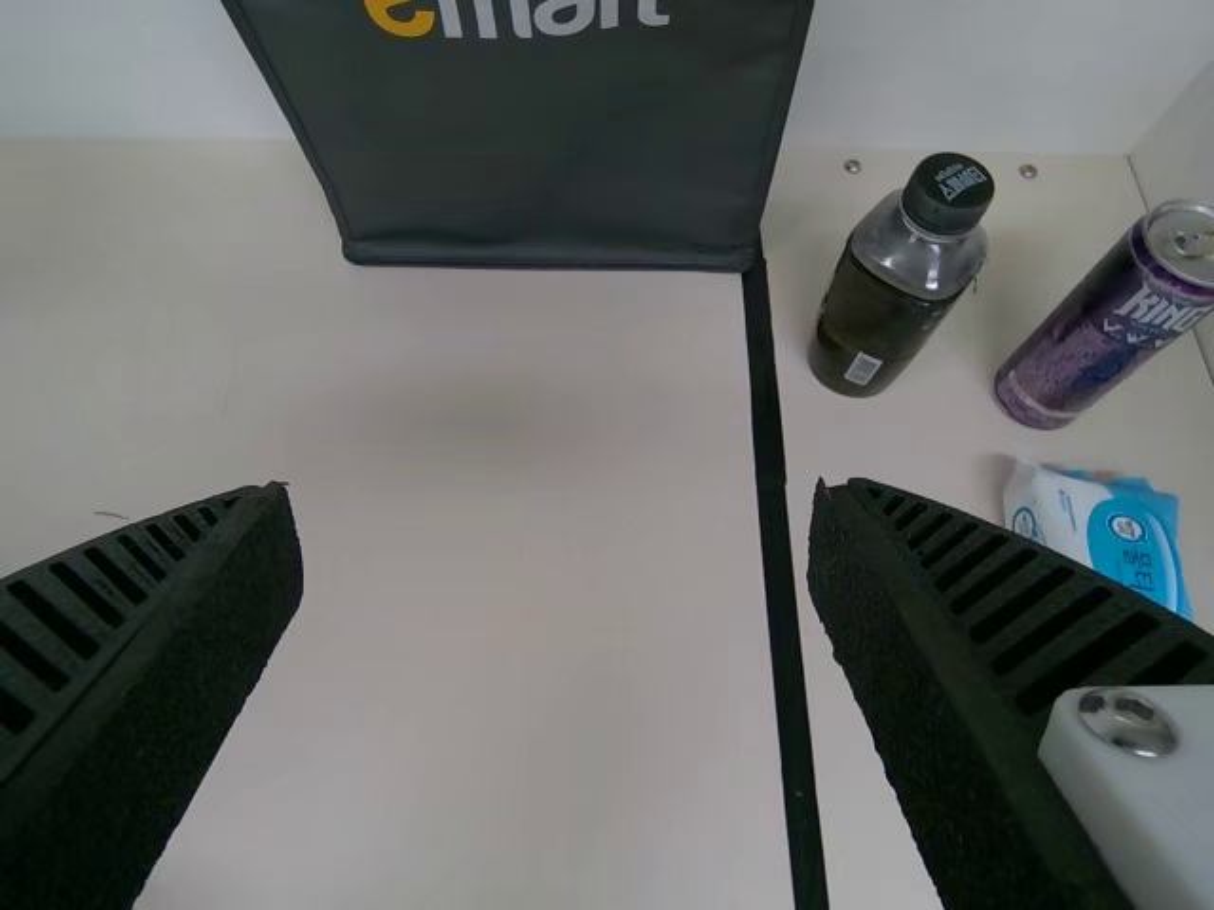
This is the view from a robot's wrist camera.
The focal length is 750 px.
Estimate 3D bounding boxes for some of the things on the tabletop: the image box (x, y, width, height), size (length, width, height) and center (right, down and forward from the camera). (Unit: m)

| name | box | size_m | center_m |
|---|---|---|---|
| plastic bottle | [810, 154, 184, 242] | [0.062, 0.054, 0.166] | [0.165, -0.090, 0.433] |

